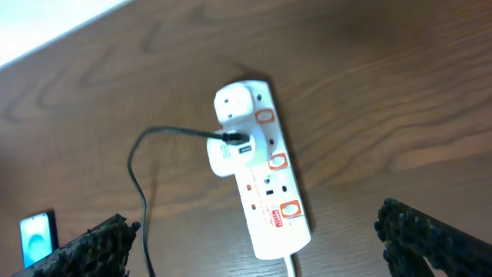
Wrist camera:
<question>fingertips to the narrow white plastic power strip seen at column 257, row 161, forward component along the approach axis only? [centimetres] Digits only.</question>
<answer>15.3</answer>
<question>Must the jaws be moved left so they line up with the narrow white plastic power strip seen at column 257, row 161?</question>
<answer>No</answer>
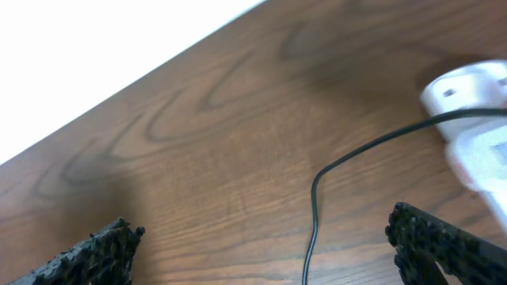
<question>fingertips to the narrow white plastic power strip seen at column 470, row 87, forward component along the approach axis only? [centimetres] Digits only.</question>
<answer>15.2</answer>
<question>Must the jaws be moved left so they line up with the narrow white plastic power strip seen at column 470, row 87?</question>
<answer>No</answer>
